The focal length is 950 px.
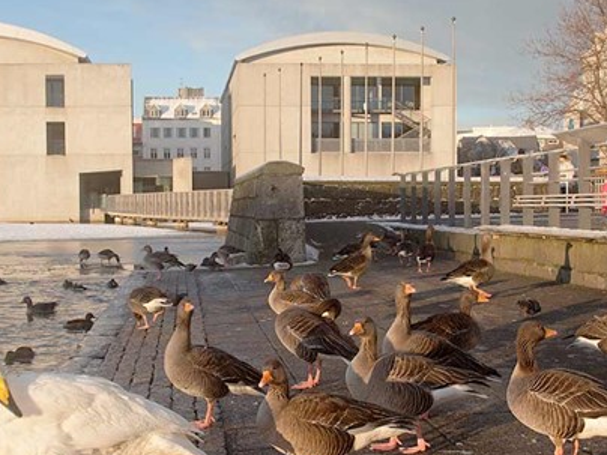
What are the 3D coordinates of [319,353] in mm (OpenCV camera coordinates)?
(164, 1341, 9980)

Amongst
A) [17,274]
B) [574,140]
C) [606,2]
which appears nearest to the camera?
[574,140]

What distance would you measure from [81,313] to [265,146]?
51.4 m

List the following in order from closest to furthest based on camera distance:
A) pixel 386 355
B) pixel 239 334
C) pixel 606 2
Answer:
1. pixel 386 355
2. pixel 239 334
3. pixel 606 2

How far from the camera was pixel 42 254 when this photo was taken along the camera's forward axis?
39.1m

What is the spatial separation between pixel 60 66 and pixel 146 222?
46.5 feet

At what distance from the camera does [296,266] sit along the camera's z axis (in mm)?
25605

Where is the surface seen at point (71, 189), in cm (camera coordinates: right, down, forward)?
(-1746, -280, 7079)

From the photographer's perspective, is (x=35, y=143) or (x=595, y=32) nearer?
(x=595, y=32)

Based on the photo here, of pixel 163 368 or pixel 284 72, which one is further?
pixel 284 72

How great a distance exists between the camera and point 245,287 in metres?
20.4

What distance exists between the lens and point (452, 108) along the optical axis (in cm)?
7256

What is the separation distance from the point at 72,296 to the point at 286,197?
661 cm

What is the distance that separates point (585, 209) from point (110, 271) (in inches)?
691

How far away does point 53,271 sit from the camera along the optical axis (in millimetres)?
30849

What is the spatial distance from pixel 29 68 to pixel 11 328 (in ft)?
183

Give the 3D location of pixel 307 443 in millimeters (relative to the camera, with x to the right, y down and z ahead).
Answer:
(22, 1387, 6007)

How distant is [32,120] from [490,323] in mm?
61586

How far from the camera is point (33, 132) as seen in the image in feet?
230

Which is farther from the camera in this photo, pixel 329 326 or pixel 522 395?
pixel 329 326

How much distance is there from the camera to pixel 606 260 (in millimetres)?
15967

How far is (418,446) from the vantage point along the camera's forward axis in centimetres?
709

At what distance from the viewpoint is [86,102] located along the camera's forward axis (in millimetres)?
70484
